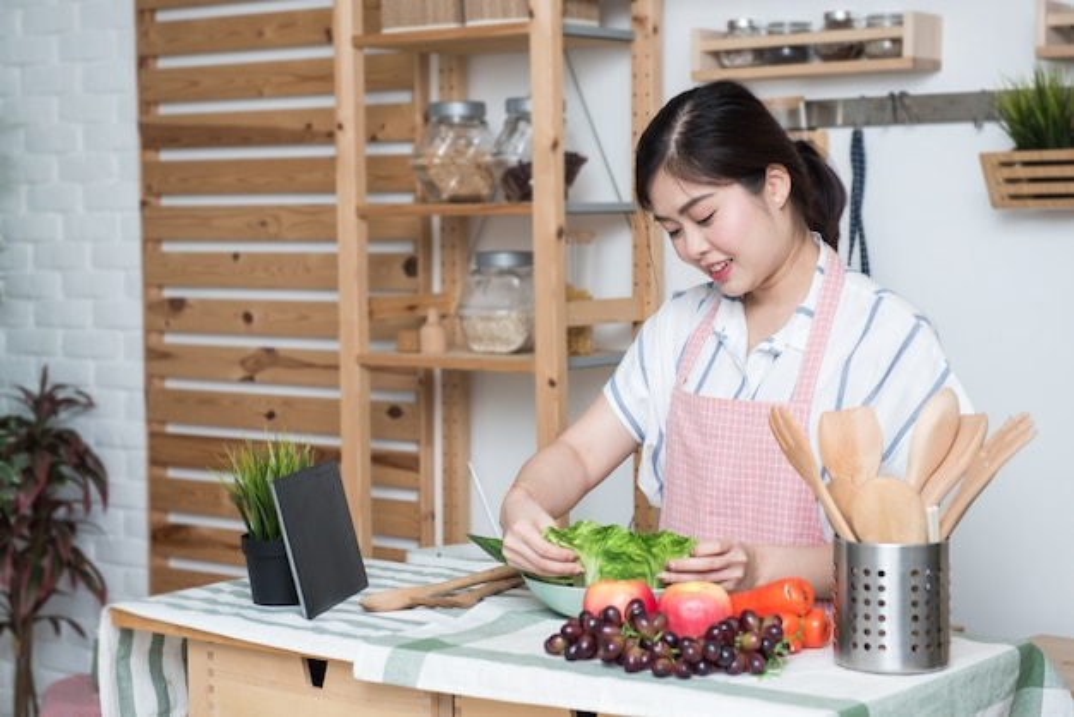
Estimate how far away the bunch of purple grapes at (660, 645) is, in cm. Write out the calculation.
Endpoints: (554, 633), (787, 654)
Physical span ~ 27.7 cm
Apparent span = sqrt((787 - 554)**2 + (654 - 633)**2) = 234 px
Focal length ~ 1680 px
Depth = focal length * physical span / apparent span = 1680 * 27.7 / 234 = 198.9 cm
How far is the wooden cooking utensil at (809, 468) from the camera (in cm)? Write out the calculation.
Endpoints: (776, 406), (842, 538)
Physical span ~ 18.4 cm
Apparent span = sqrt((842 - 776)**2 + (538 - 406)**2) = 148 px
Depth = focal length * physical span / apparent span = 1680 * 18.4 / 148 = 208.9 cm
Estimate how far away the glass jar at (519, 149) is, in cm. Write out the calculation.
Endpoints: (527, 96), (527, 201)
Physical span ~ 23.3 cm
Apparent span = 201 - 96 = 105 px
Depth = focal length * physical span / apparent span = 1680 * 23.3 / 105 = 372.8 cm
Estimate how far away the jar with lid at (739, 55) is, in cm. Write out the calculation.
Endpoints: (739, 17), (739, 67)
Physical span ~ 10.5 cm
Apparent span = 67 - 17 = 50 px
Depth = focal length * physical span / apparent span = 1680 * 10.5 / 50 = 352.8 cm
